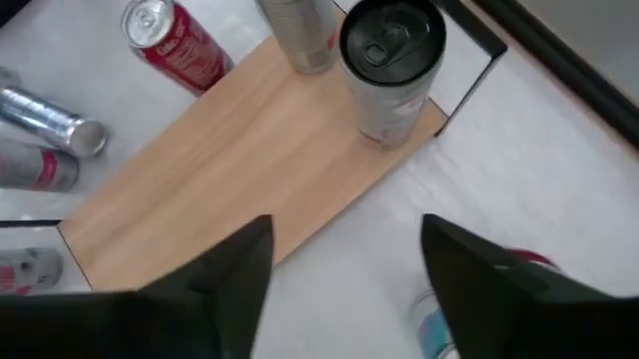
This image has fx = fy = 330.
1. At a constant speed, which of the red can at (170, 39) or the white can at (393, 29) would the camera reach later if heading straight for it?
The red can
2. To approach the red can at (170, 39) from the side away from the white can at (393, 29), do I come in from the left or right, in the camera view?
Left
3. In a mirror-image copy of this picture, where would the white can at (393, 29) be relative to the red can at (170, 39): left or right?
Left
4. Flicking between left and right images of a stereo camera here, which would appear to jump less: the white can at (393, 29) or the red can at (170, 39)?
The red can
